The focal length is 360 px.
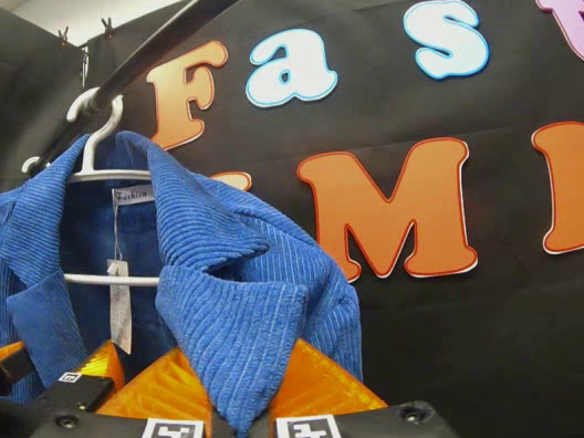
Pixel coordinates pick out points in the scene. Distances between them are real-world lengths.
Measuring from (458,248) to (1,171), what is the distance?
126.5 cm

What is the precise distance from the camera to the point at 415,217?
2.457 feet

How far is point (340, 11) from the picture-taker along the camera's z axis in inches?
32.49

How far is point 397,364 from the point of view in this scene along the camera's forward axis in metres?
0.738

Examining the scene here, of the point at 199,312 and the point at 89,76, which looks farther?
the point at 89,76

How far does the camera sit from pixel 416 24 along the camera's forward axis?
2.479 ft

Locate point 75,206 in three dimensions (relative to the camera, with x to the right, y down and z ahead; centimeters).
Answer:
(-22.0, -0.9, 31.6)

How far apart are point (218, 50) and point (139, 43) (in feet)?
1.253

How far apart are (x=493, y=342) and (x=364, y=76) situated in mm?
778

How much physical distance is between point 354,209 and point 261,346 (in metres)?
0.696

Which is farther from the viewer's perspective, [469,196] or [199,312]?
[469,196]

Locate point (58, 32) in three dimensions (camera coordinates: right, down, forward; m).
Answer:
(-0.923, -0.830, 1.007)

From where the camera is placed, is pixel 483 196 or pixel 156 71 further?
pixel 156 71

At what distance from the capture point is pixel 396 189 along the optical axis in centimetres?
76.3

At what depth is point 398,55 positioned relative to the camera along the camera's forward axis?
2.523ft

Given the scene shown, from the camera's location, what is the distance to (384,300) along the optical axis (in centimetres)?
76.2

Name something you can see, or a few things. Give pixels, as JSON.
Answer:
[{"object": "blue jacket", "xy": [230, 292]}]

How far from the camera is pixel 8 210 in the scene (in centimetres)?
25.5
